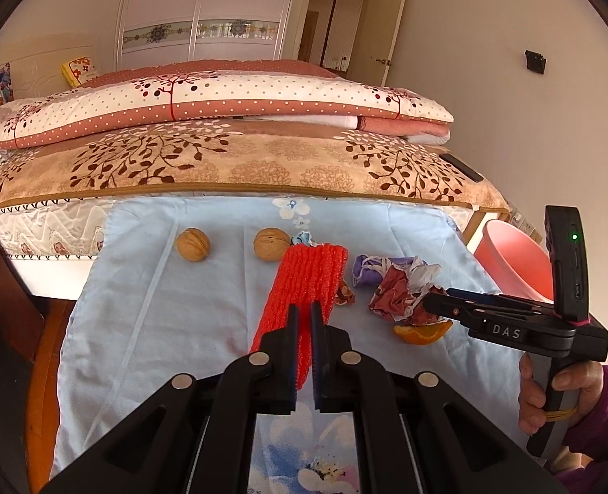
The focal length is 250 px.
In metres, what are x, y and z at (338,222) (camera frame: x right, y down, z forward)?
(0.047, -0.032, 0.332)

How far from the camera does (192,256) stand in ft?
0.767

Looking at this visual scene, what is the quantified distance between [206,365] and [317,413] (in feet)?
0.302

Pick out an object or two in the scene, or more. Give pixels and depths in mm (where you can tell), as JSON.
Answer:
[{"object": "paper ball", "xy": [400, 295], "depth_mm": 226}, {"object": "red foam net", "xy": [309, 270]}]

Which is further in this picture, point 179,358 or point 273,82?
point 273,82

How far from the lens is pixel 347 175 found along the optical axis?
46.2 centimetres

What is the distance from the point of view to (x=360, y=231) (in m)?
0.331

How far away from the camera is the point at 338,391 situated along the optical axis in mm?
69

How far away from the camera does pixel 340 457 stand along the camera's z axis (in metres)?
0.129

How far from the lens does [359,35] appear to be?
7.796 feet

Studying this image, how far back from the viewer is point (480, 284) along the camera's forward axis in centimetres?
28.8

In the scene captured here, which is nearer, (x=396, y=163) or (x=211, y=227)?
(x=211, y=227)

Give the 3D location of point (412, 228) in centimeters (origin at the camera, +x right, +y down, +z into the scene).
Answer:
(16.3, -2.7, 35.4)

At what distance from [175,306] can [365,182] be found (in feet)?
1.314

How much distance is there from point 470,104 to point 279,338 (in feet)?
6.543

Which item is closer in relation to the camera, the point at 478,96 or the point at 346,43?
the point at 478,96

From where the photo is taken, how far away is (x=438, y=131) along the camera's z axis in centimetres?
69.3

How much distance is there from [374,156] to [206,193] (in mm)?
364
